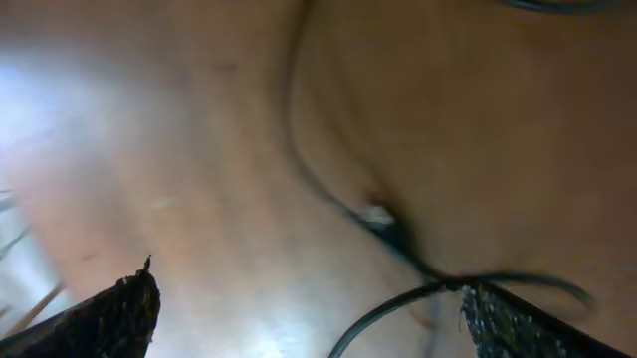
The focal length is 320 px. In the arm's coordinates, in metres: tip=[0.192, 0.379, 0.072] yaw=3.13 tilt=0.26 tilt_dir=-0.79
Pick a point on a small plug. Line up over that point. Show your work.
Small plug: pixel (383, 219)
Going straight down, the gripper lands at: (347, 202)
Error right in the picture ≈ 0.019 m
Error up in the picture ≈ -0.008 m
Picture right, in the arm's axes = (cos(yaw), sin(yaw)) = (cos(3.13), sin(3.13)) = (-1.000, 0.012)
Picture up, in the arm's axes = (-sin(yaw), cos(yaw)) = (-0.012, -1.000)
Move = error right * picture right + error up * picture up = 0.019 * (-1.000, 0.012) + (-0.008) * (-0.012, -1.000) = (-0.019, 0.008) m
Goal = tip + move = (0.192, 0.379) + (-0.019, 0.008) = (0.173, 0.387) m
Length of the move = sqrt((-0.019)^2 + 0.008^2) = 0.021 m
Lined up before moving (within 0.02 m)? 0.021 >= 0.02, so no
